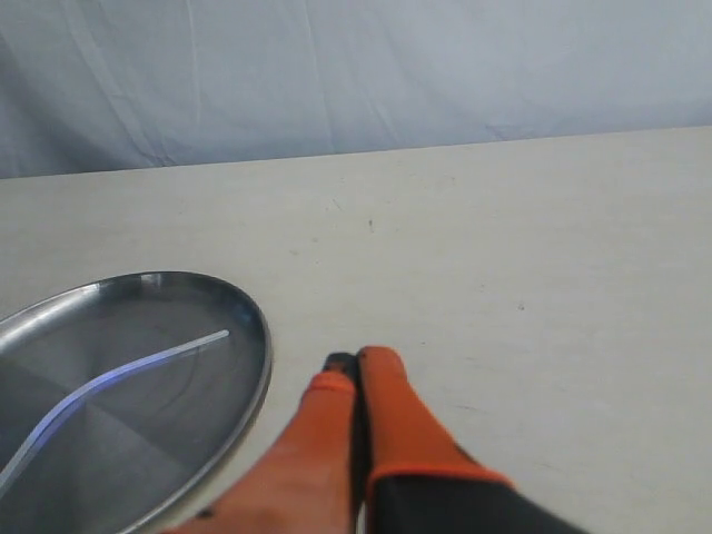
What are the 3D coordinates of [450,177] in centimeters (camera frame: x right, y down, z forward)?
(10.4, -7.1, 59.4)

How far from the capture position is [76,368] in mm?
406

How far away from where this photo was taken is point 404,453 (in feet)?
0.255

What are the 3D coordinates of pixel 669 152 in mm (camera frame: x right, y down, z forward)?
(335, -96, 588)

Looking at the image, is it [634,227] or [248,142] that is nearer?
[634,227]

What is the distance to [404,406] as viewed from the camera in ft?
0.302

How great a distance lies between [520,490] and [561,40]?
0.501 m

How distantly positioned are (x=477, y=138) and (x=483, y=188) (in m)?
0.150

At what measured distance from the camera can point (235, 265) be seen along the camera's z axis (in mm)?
498

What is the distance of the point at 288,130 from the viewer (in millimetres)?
731

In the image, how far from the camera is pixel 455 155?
2.102 feet

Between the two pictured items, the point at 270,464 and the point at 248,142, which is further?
the point at 248,142

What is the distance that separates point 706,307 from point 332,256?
0.946 feet

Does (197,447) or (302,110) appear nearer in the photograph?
(197,447)

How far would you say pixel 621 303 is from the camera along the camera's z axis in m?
0.399

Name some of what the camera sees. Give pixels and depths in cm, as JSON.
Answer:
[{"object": "stick", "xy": [122, 373], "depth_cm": 39.8}, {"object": "plate", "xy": [249, 345], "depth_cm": 40.3}]

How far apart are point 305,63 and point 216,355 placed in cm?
41.0

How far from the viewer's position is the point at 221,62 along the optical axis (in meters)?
0.691
